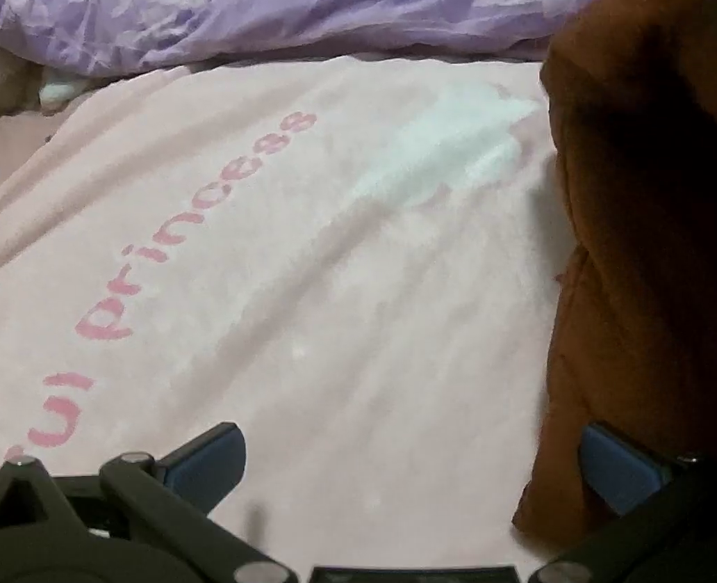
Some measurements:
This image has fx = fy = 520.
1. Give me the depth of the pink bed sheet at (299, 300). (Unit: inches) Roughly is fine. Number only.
9
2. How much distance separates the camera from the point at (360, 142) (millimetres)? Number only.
311
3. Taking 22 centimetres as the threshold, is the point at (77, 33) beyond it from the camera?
Yes.
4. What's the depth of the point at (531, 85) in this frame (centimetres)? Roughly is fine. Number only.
33
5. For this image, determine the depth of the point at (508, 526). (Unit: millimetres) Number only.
153
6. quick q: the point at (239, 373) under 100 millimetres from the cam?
No.
